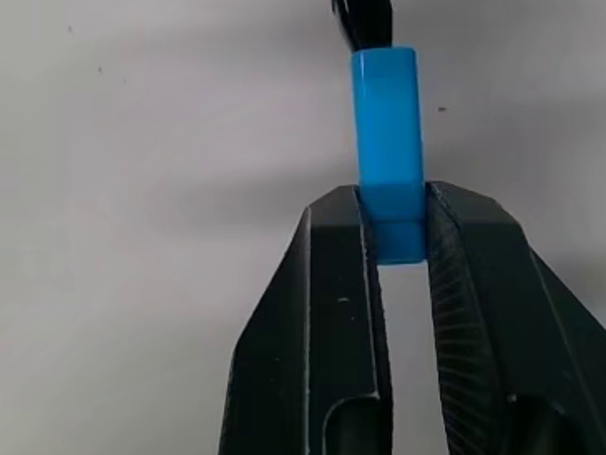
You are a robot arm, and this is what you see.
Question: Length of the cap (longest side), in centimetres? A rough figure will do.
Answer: around 3 cm

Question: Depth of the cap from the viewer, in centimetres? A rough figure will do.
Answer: 10 cm, roughly.

